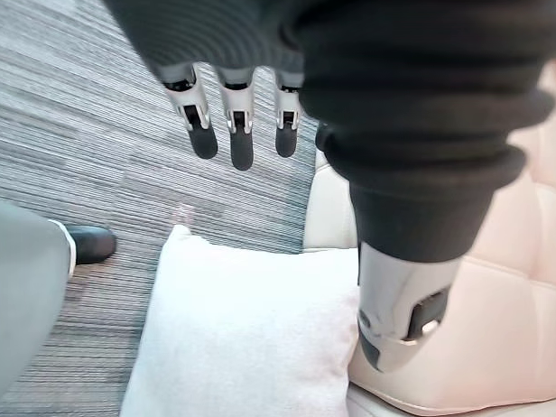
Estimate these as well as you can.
[request] depth from camera for the surface at (50, 132)
I need it in mm. Roughly is fine.
[reply] 500
[request] Report the depth value at the surface at (27, 376). I need it in mm. Roughly is fine.
[reply] 424
[request] In this picture, how far from the camera is the white cushion located at (251, 339) (mm)? Roughly is fine.
[reply] 350
[request] What's the z-distance of the surface at (154, 97) from the camera (mm)? Roughly is fine.
[reply] 594
